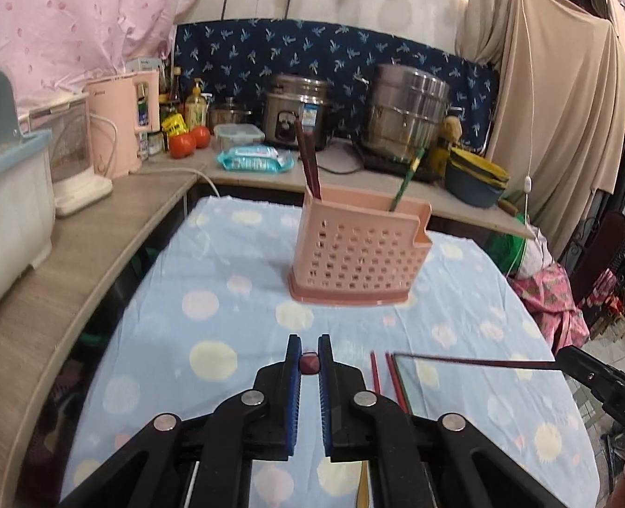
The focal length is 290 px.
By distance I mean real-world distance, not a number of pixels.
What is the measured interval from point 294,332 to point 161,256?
251 mm

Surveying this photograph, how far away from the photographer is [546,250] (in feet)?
3.095

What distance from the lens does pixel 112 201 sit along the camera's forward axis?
448 millimetres

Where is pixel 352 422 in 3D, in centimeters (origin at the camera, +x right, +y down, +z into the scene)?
(1.1, 4.5, 6.7)

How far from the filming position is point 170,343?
0.289 meters

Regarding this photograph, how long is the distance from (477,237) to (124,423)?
3.532 feet

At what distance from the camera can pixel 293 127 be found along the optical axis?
0.876 meters

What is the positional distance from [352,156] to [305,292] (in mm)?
782

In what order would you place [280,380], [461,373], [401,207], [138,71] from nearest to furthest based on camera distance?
1. [280,380]
2. [461,373]
3. [401,207]
4. [138,71]

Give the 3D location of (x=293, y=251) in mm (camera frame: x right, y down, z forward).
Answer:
(-32, -4, 478)

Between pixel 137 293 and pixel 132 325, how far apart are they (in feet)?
0.194

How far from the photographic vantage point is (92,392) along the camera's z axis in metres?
0.210

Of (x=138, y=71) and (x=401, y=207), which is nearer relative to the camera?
(x=401, y=207)

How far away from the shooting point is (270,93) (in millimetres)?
857

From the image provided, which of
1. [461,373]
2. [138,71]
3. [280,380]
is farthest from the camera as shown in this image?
[138,71]

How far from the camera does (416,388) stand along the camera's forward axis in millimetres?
297

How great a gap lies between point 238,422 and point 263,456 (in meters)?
0.012

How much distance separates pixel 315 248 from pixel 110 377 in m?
0.285

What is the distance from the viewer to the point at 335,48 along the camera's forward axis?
950mm

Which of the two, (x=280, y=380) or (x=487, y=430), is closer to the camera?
(x=280, y=380)

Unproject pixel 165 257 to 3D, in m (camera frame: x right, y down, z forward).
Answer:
(-0.230, 0.003, 0.408)

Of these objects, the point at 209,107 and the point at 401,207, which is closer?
the point at 401,207

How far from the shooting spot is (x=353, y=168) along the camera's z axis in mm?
887
